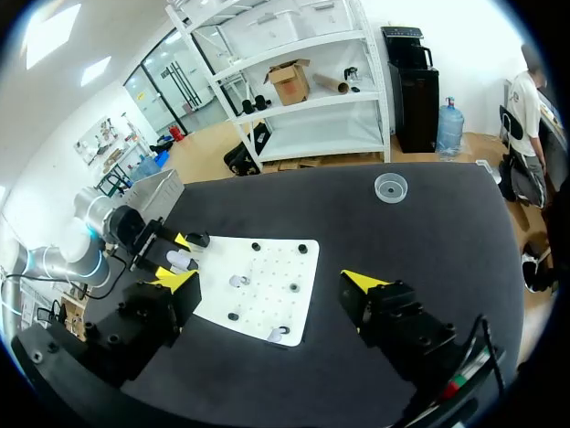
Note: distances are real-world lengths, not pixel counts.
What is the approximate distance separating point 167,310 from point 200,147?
3.343 metres

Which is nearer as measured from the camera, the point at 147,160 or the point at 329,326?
the point at 329,326

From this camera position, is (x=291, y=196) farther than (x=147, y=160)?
No

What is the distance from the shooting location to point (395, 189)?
0.299 m

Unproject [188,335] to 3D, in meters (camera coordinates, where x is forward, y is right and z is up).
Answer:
(0.253, -0.161, -0.211)

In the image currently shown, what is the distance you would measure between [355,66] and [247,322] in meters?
1.764

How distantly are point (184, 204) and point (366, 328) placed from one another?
0.551 m

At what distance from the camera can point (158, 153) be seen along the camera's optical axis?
358.0 centimetres

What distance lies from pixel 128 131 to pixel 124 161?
82.1 cm

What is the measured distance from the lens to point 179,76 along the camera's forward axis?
8.543ft

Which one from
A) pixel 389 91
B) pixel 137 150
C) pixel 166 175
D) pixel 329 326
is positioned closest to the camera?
pixel 329 326

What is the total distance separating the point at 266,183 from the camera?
1.416 ft

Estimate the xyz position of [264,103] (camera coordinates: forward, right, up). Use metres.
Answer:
(1.287, -0.148, 0.832)

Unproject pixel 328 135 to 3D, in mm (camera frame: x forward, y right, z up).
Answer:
(1550, 381, 672)

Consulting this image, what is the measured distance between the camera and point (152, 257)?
413 millimetres

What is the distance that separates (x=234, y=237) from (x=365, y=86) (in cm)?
132.3

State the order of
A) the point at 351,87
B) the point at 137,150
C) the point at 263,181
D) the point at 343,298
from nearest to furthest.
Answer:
the point at 343,298, the point at 263,181, the point at 351,87, the point at 137,150

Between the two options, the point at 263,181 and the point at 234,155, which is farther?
the point at 234,155

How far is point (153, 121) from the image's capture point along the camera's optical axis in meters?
3.499

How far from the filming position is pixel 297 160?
5.437 ft

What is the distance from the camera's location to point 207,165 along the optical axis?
2316 mm

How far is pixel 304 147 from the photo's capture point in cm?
155.6

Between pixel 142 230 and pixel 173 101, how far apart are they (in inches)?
166.05
